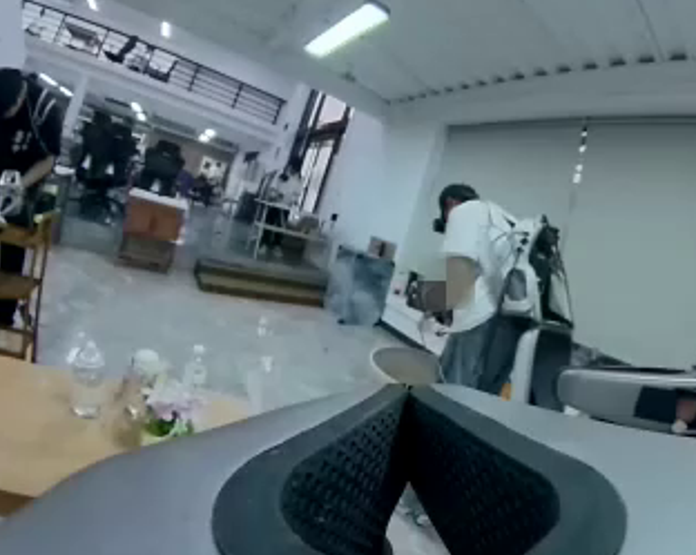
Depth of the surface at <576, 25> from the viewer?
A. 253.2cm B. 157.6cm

B.

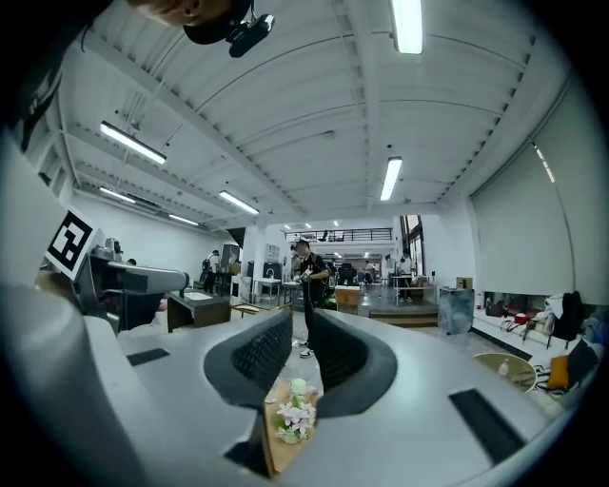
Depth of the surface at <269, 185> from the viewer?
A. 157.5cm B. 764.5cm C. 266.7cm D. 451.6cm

C.

